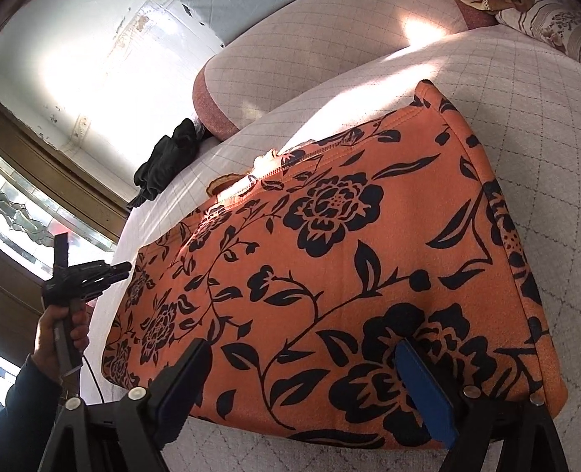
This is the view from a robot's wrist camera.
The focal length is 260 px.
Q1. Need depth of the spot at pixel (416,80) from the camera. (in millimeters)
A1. Looks like 266 mm.

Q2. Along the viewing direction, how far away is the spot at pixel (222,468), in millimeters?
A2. Roughly 125 mm from the viewpoint.

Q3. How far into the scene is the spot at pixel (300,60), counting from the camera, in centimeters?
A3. Estimated at 47.7 cm.

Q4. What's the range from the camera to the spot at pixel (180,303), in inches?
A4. Maybe 9.2 in.

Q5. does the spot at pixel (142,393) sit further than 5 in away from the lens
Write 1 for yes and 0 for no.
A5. 0

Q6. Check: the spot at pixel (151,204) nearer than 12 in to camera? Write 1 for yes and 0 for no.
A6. 0

